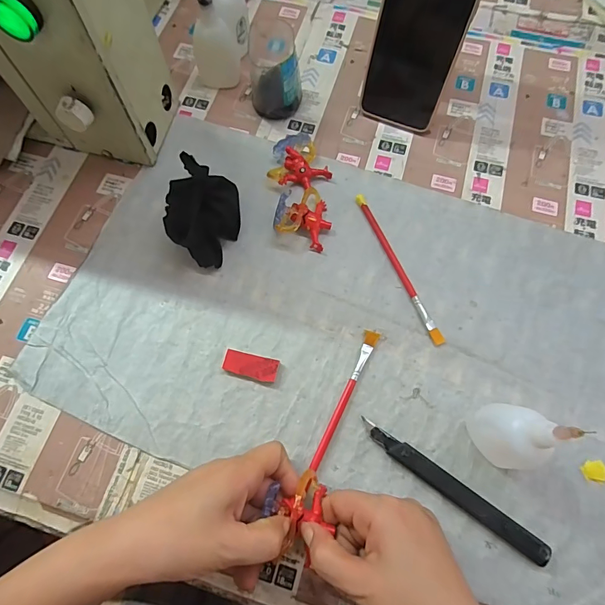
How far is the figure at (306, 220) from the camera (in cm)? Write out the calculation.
Edges: (313, 187), (313, 251)
Actual size across the line of sight ≈ 5.7 cm
Size in pixels = 251 − 187 = 64 px
Focal length ≈ 390 px
Depth = focal length × actual size / size in pixels = 390 × 5.7 / 64 = 34.7 cm
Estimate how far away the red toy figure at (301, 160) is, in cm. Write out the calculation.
Edges: (267, 174), (332, 174)
Actual size across the line of sight ≈ 6.2 cm
Size in pixels = 332 − 267 = 65 px
Depth = focal length × actual size / size in pixels = 390 × 6.2 / 65 = 37.2 cm
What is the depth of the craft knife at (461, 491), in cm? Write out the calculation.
Edges: (364, 423), (549, 560)
Actual size across the line of sight ≈ 16.5 cm
Size in pixels = √((549 − 364)² + (560 − 423)²) = 230 px
Depth = focal length × actual size / size in pixels = 390 × 16.5 / 230 = 28.0 cm
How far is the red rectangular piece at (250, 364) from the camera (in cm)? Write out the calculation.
Edges: (223, 359), (277, 373)
Actual size across the line of sight ≈ 4.5 cm
Size in pixels = √((277 − 223)² + (373 − 359)²) = 56 px
Depth = focal length × actual size / size in pixels = 390 × 4.5 / 56 = 31.3 cm
